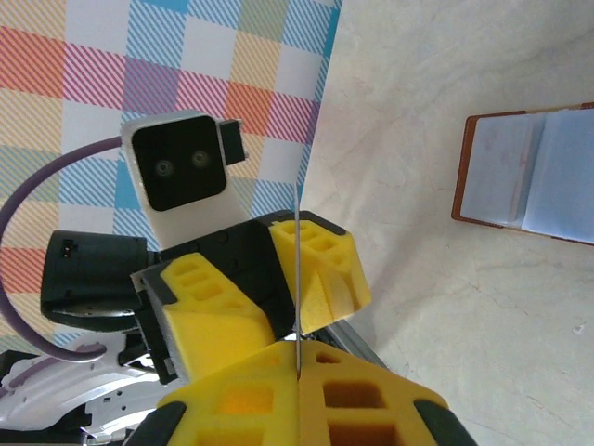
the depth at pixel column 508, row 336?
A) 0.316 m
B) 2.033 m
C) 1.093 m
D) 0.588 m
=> A) 0.316 m
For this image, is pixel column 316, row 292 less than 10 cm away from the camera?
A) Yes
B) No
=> B) No
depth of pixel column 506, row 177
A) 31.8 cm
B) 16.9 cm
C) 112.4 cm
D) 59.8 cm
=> A) 31.8 cm
